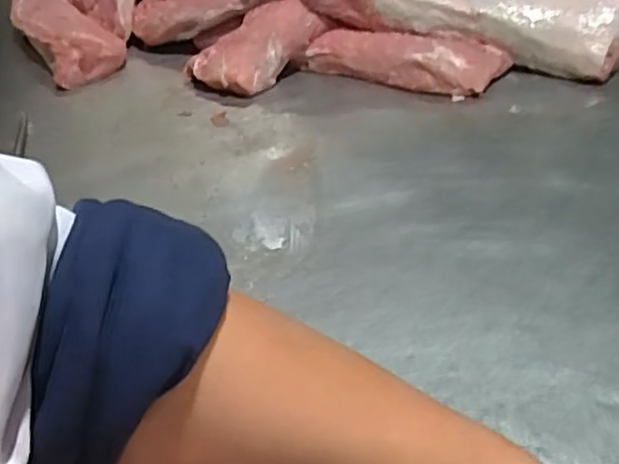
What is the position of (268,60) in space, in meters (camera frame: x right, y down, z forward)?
(-0.066, -0.280, 1.072)

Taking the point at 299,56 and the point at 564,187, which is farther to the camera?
the point at 299,56

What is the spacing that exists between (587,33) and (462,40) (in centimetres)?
19.0

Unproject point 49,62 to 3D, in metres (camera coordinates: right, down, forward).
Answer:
(-0.472, -0.307, 1.194)

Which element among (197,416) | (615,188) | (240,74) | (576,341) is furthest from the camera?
(240,74)

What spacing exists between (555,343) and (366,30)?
69.4cm

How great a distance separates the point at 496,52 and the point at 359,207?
436mm

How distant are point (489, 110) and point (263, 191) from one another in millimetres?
398

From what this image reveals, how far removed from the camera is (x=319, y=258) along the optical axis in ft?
2.385

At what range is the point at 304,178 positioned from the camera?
86.5 centimetres

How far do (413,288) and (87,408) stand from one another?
19.29 inches

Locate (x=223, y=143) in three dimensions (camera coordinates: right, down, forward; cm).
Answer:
(-12.5, -12.8, 95.5)

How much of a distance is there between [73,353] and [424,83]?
896 mm

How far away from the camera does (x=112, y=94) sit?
1139mm

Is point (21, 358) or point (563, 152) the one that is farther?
point (563, 152)

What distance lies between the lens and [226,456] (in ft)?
0.861

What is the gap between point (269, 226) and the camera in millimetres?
780

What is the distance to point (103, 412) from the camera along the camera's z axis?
23.5cm

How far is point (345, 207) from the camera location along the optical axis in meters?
0.807

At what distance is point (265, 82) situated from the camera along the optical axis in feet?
3.636

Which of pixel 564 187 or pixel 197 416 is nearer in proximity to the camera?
pixel 197 416

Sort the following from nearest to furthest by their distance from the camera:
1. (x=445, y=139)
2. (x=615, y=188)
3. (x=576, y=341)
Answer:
(x=576, y=341) < (x=615, y=188) < (x=445, y=139)

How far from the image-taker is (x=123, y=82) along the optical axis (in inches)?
46.12
